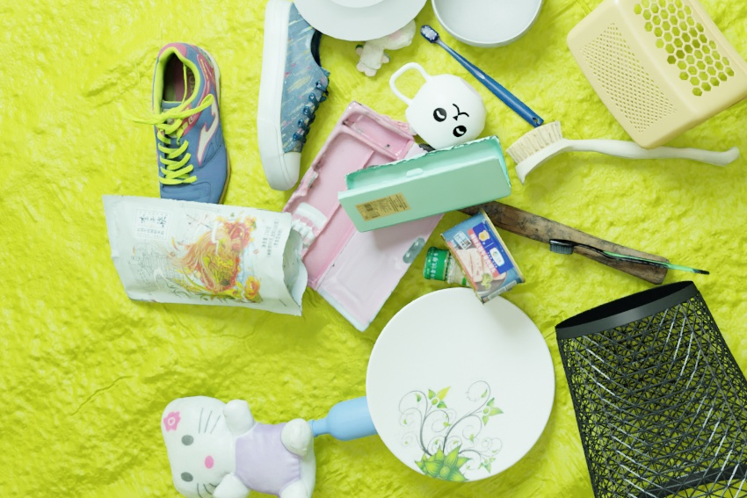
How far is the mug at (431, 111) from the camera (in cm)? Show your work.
Opposite edges: (412, 62), (454, 145)
Physical size across the line of sight ≈ 11.0 cm
Size in the image = sqrt((454 - 412)^2 + (145 - 62)^2) = 93 px
Focal length ≈ 810 px
Distance from the camera = focal length * physical size / size in the image = 810 * 11.0 / 93 = 95.8 cm
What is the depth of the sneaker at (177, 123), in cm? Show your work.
Opposite edges: (172, 43), (188, 201)
Physical size across the line of sight ≈ 19.7 cm
Size in the image = sqrt((188 - 172)^2 + (201 - 43)^2) = 159 px
Distance from the camera = focal length * physical size / size in the image = 810 * 19.7 / 159 = 100.4 cm
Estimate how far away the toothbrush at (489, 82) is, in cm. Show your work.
Opposite edges: (420, 26), (541, 125)
Physical size across the line of sight ≈ 19.0 cm
Size in the image = sqrt((541 - 420)^2 + (125 - 26)^2) = 156 px
Distance from the camera = focal length * physical size / size in the image = 810 * 19.0 / 156 = 98.7 cm
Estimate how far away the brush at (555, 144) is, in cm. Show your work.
Opposite edges: (515, 168), (738, 149)
Physical size across the line of sight ≈ 26.5 cm
Size in the image = sqrt((738 - 515)^2 + (168 - 149)^2) = 224 px
Distance from the camera = focal length * physical size / size in the image = 810 * 26.5 / 224 = 95.8 cm
